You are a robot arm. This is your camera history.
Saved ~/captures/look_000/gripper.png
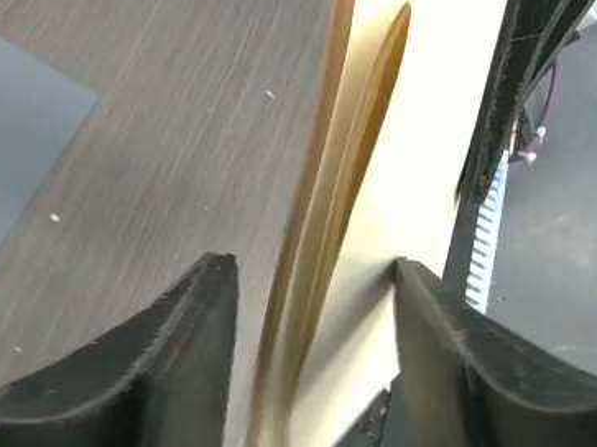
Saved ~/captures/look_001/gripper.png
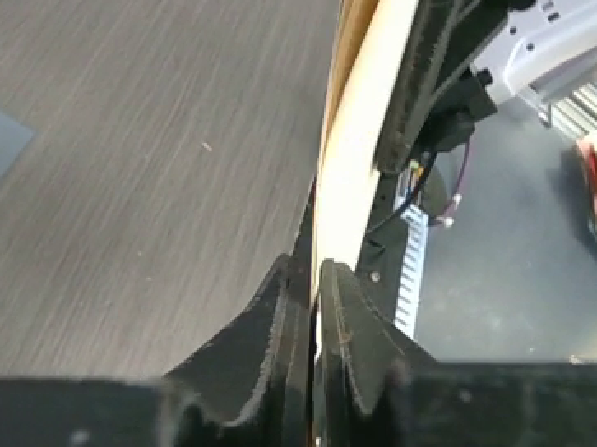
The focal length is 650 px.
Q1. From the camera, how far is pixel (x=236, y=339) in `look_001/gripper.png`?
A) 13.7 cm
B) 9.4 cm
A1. B)

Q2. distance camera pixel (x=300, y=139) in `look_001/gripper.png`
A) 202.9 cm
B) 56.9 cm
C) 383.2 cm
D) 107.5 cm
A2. B)

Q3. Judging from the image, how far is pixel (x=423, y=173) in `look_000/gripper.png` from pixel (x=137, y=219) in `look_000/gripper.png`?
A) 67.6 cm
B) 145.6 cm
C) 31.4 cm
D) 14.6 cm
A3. C)

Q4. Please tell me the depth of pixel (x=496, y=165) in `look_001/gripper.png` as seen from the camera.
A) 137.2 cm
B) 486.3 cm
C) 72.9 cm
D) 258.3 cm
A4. C)

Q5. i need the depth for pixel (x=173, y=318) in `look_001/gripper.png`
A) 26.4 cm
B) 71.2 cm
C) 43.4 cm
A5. C)

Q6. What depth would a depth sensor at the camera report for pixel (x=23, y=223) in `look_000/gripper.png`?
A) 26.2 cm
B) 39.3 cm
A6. B)

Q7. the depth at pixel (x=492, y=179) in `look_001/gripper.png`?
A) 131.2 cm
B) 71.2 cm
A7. B)

